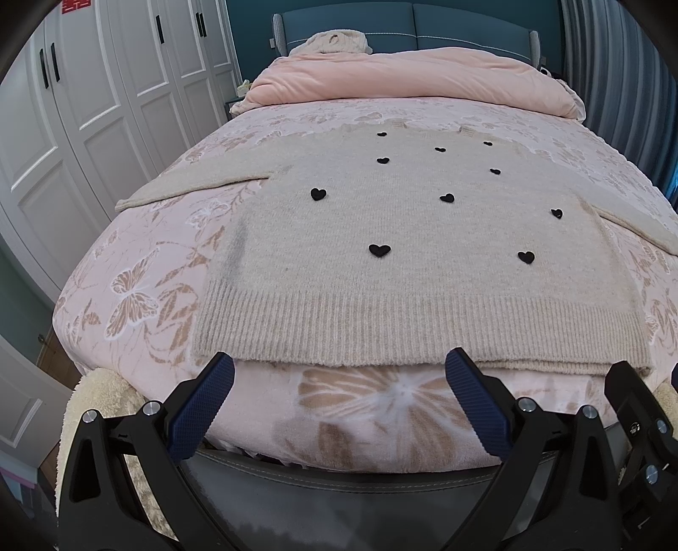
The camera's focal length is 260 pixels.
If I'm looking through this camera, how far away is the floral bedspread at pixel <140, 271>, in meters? I'd say 0.274 meters.
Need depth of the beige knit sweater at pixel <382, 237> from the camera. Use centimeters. Around 23.6 centimeters.
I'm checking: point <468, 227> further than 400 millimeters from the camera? Nope
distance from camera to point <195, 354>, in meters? Looks like 0.184 meters.
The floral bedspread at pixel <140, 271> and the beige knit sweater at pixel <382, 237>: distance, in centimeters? About 30.8 centimeters.
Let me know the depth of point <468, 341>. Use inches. 6.1 inches.
